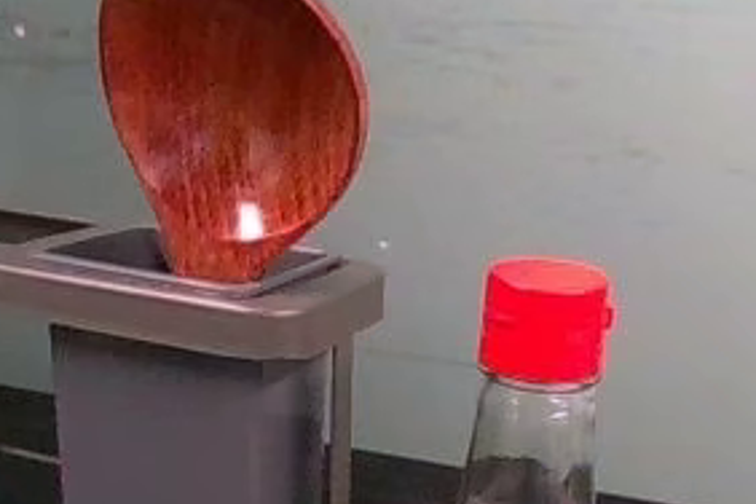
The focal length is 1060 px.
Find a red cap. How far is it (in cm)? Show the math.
Pixel: (548, 304)
Edges: (483, 314), (608, 328)
Apparent size = √((608 − 483)² + (328 − 314)²) = 126 px
Real size ≈ 2.8 cm
Distance from the camera = focal length × real size ÷ apparent size = 1060 × 2.8 ÷ 126 = 23.6 cm
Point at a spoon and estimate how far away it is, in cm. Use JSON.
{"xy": [226, 68], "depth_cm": 22.3}
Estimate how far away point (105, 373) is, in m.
0.259
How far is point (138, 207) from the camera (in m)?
0.893
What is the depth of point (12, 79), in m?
0.883
